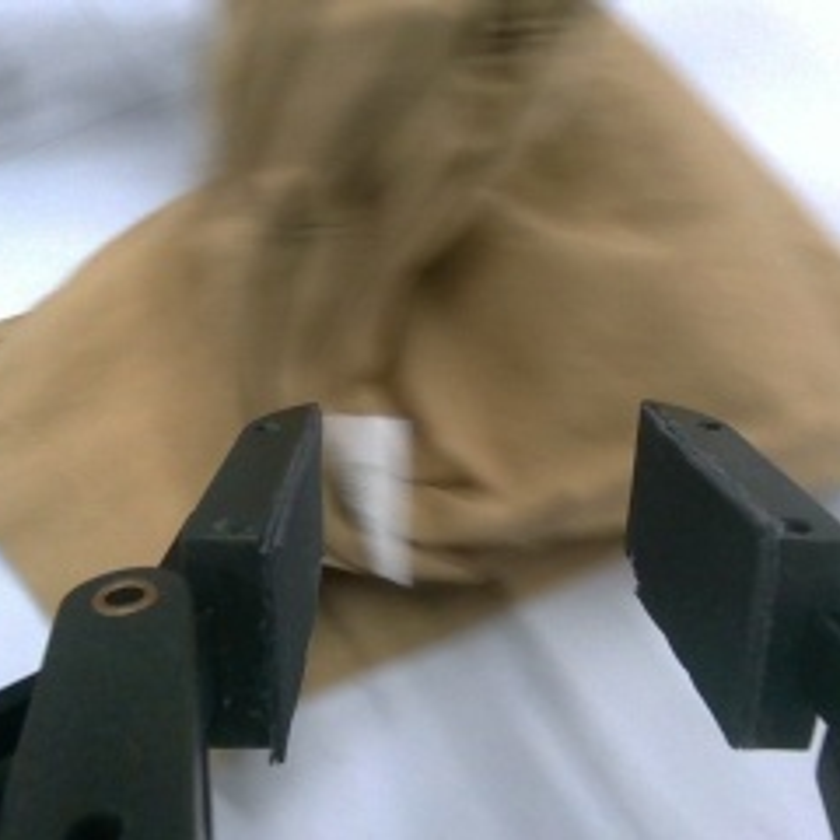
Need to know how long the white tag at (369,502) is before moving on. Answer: 0.030 m
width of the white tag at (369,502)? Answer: 0.013 m
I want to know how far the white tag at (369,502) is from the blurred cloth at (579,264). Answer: 0.066 m
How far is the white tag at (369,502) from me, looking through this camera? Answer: 0.144 m
